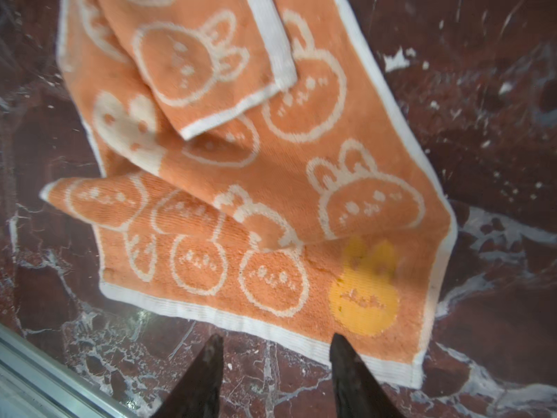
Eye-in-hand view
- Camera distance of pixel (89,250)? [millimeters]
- The camera is 210 mm from pixel (89,250).
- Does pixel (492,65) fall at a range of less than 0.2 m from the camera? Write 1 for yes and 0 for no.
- 1
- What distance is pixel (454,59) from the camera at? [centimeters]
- About 11.9 cm from the camera.
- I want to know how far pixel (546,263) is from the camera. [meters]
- 0.120 m.
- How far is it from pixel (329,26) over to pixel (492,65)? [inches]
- About 3.3 in, straight-line.
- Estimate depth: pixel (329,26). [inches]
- It's about 5.2 in away.
